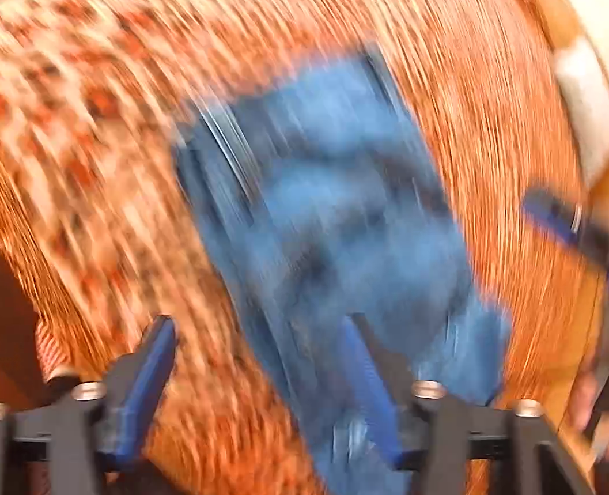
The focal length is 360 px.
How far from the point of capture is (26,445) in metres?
0.054

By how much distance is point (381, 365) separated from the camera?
93 millimetres

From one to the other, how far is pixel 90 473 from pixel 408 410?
0.071m

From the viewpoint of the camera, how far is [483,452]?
2.84 inches

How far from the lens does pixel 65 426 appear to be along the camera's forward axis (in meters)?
0.057

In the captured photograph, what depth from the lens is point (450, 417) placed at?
0.238 ft

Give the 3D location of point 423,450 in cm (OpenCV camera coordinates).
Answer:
(2.8, 4.5, 6.7)

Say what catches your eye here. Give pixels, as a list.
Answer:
- leopard-print bedspread (110, 38)

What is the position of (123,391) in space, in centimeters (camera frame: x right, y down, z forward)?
(-4.3, 3.6, 7.4)

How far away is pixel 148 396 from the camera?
81mm

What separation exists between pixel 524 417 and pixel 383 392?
40 millimetres

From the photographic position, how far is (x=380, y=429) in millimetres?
81

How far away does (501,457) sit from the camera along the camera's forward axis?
0.068 m
